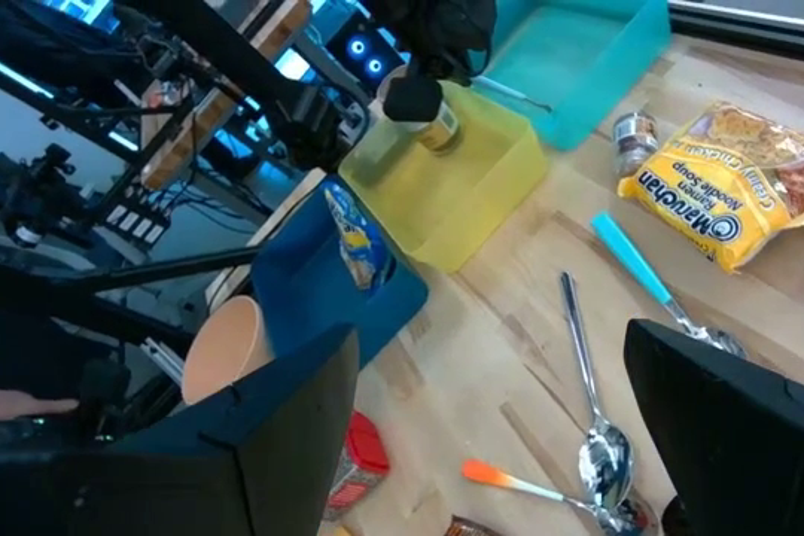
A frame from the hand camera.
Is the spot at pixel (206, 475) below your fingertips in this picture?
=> yes
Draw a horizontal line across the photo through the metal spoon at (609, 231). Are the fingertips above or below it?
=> below
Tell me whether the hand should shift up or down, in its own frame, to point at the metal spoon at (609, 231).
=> down
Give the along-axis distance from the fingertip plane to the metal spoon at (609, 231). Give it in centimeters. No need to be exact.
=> 32 cm
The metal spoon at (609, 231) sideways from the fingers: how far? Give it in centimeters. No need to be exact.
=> 13 cm right
